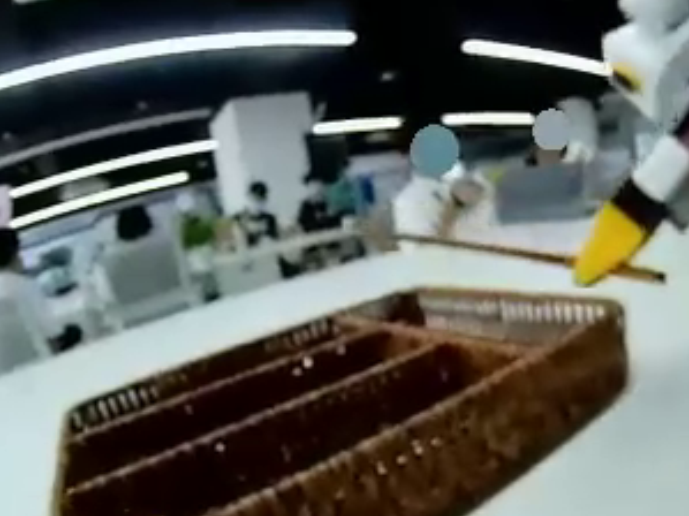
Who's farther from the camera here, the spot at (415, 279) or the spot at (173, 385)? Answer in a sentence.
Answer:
The spot at (415, 279) lies farther out.
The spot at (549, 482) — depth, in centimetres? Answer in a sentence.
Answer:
It's roughly 19.8 centimeters from the lens.
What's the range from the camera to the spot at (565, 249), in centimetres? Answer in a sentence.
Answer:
It's about 82.5 centimeters away.
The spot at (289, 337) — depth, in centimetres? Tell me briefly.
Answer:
Roughly 42.8 centimeters from the viewpoint.
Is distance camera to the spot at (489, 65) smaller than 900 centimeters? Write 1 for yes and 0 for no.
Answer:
1
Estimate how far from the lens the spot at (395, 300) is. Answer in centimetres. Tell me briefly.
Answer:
47.8 centimeters, roughly.
